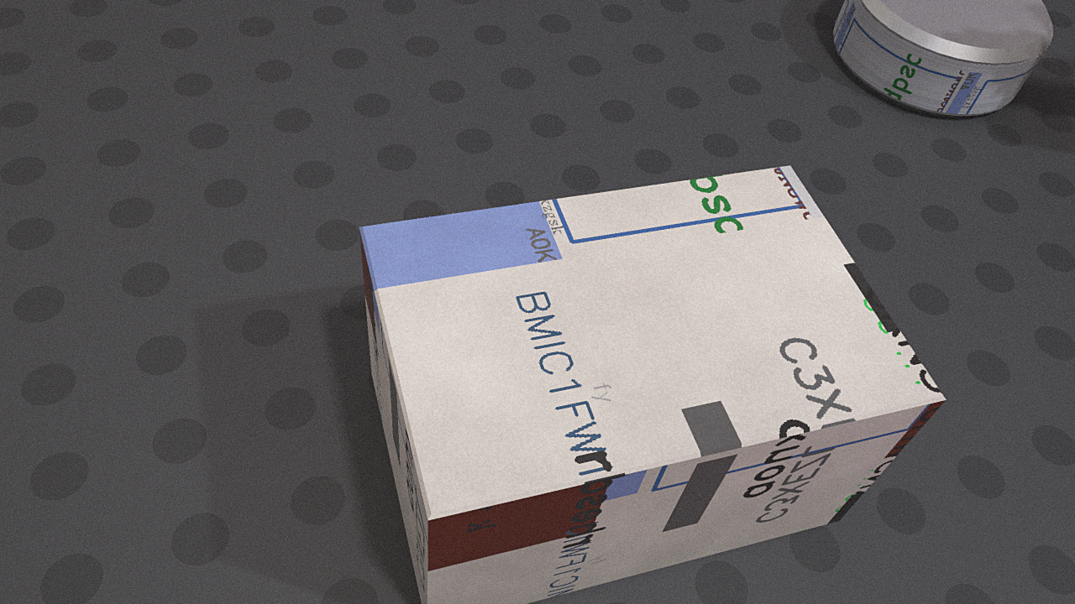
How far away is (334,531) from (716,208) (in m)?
0.13

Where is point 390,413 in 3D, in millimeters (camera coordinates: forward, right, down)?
(215, -36, 27)

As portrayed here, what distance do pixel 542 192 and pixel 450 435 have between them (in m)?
0.16

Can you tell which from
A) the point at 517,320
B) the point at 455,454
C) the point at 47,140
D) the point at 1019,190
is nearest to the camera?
the point at 455,454

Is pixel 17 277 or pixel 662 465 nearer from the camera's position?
pixel 662 465

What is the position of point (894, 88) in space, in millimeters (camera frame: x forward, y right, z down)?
(370, 151, -91)

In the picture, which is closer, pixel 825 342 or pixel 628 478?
pixel 628 478

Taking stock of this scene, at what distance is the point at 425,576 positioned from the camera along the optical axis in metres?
0.20

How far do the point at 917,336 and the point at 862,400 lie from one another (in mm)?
117

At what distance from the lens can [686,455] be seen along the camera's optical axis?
18.2 centimetres

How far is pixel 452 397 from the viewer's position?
18.5 centimetres

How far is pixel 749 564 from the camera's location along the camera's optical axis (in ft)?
0.79

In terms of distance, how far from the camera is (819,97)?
0.38 metres

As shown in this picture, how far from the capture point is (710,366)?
0.20 metres

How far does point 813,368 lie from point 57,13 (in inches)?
13.14

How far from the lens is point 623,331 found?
0.20 meters

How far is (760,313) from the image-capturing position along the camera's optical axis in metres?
0.21
